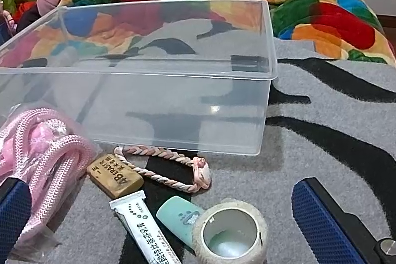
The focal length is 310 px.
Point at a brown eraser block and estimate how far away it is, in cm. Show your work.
Pixel: (113, 175)
Edge pixels: (102, 191), (125, 166)
Size in pixels = sqrt((125 - 102)**2 + (191 - 166)**2) = 34 px
Actual size ~ 2.5 cm
Depth = focal length * actual size / size in pixels = 310 * 2.5 / 34 = 22.8 cm
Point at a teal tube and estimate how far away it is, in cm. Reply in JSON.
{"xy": [179, 216], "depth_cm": 17.6}
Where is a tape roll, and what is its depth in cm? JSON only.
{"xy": [233, 237], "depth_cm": 14.7}
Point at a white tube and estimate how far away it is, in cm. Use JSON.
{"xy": [151, 243], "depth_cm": 16.1}
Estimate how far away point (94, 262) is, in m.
0.166
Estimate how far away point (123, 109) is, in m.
0.230
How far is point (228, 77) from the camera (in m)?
0.189
